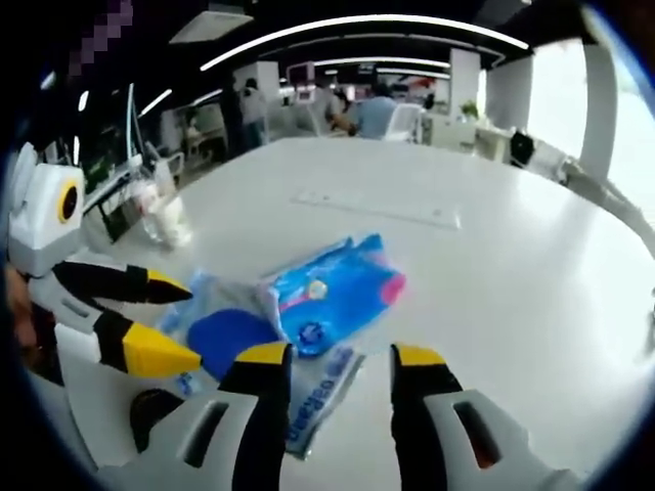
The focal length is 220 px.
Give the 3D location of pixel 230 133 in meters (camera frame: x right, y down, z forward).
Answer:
(-1.702, -1.851, 2.803)

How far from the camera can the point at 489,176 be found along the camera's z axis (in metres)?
0.501

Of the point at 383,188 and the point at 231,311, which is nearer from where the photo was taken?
the point at 231,311

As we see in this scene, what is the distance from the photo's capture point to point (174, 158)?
1.879 metres

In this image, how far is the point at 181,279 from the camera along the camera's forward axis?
0.808 ft

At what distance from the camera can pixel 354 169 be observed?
514 millimetres

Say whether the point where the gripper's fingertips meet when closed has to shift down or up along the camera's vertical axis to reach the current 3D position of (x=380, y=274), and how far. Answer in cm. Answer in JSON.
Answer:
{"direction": "up", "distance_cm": 2.9}

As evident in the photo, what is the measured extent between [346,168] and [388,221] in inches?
10.31

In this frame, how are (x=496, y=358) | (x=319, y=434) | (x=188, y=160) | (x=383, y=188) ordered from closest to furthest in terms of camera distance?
1. (x=319, y=434)
2. (x=496, y=358)
3. (x=383, y=188)
4. (x=188, y=160)

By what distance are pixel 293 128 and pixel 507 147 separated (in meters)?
3.127

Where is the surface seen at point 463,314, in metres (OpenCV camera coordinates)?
(0.129, 0.067, 0.190)

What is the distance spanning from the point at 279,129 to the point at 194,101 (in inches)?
135.16

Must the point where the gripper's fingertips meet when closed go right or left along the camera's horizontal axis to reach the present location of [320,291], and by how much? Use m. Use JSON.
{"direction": "left", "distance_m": 0.027}

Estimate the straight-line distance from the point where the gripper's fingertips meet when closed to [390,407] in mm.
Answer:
73

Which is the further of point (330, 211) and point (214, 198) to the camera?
point (214, 198)

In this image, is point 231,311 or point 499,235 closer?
point 231,311

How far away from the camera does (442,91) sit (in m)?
3.504

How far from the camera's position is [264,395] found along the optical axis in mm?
61

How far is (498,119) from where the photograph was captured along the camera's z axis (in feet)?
10.358

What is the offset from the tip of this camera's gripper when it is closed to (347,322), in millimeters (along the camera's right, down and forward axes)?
(-3, 9, 55)

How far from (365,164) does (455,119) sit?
2.695 m

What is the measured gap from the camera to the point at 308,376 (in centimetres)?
14.8

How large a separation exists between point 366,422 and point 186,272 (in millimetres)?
290

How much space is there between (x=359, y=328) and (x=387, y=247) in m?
0.129

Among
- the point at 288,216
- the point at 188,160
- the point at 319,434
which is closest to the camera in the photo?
the point at 319,434

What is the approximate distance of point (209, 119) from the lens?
127.36 inches

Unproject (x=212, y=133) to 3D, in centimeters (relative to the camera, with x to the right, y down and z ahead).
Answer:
(-234.0, -216.9, 314.2)
